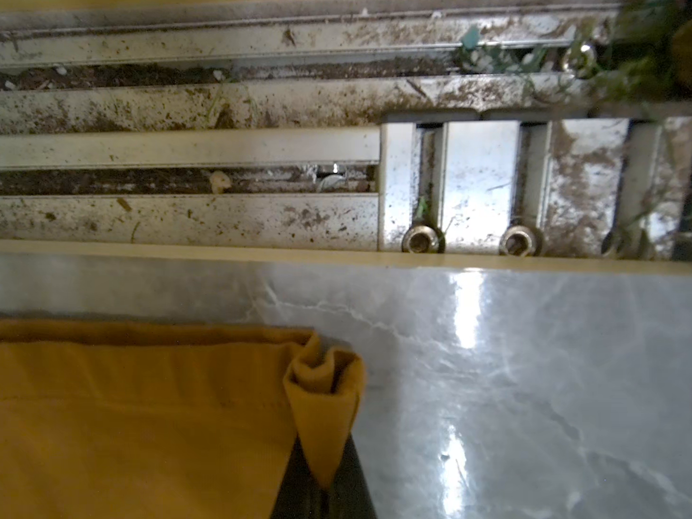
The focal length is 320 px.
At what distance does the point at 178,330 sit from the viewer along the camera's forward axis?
3.53 inches

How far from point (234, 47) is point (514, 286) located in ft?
0.38

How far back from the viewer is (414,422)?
3.95 inches

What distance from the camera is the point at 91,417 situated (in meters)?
0.09

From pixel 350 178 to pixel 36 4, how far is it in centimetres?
12.5

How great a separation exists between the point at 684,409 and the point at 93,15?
222mm

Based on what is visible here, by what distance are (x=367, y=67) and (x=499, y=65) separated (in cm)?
4.3

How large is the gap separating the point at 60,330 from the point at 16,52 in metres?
0.10

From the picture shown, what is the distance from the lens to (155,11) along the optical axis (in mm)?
106

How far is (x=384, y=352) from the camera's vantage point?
9.5cm

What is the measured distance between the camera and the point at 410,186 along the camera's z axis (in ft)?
0.33

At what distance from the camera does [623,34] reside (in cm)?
10.9

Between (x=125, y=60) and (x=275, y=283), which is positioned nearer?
(x=275, y=283)

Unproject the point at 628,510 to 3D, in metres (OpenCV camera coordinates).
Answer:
(0.085, 0.071, 0.107)

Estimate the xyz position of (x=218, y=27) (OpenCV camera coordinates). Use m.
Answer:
(-0.045, -0.077, 0.109)

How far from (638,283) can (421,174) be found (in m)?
0.06

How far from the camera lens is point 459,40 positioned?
0.360ft

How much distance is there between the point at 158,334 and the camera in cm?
8.9

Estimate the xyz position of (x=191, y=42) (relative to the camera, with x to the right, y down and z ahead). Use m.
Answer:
(-0.056, -0.073, 0.110)

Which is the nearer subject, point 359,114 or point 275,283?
point 275,283
